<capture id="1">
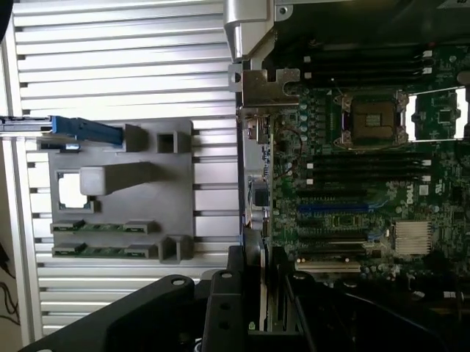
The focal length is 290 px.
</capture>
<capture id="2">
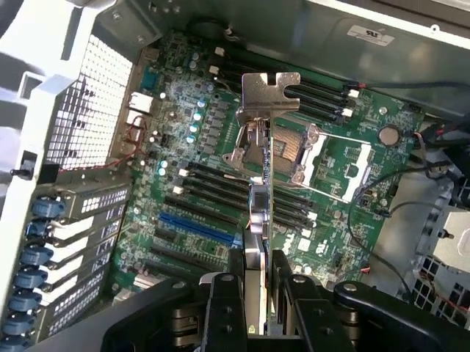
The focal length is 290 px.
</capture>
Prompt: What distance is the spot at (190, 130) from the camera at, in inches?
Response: 12.6 in

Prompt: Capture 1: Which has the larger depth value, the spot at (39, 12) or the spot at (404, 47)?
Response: the spot at (39, 12)

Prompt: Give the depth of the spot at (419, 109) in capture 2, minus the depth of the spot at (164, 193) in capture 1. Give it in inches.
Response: -4.8 in

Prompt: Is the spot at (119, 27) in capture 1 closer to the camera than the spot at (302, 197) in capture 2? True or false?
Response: false

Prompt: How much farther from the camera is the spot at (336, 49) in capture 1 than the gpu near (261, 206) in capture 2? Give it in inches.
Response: 8.8 in

